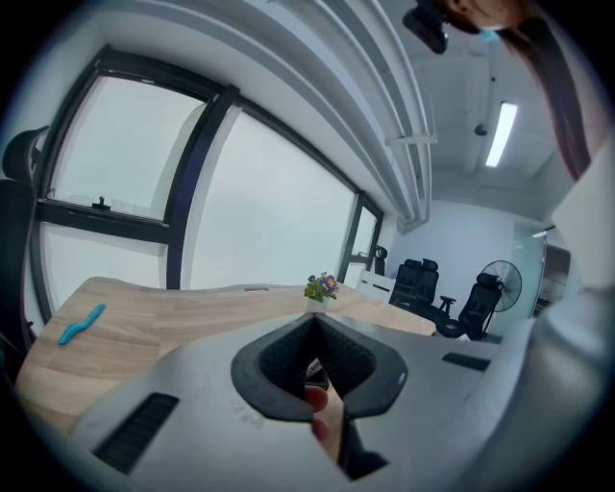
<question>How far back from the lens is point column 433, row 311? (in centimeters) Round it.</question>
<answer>160 centimeters</answer>
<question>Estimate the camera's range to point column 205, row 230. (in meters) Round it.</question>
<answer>0.73 meters</answer>
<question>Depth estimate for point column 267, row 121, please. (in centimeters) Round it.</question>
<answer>78 centimeters</answer>
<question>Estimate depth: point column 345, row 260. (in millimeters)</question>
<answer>1738 millimeters</answer>
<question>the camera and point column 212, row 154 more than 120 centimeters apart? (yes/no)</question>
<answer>No</answer>
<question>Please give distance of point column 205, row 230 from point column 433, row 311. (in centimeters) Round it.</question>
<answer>276 centimeters</answer>
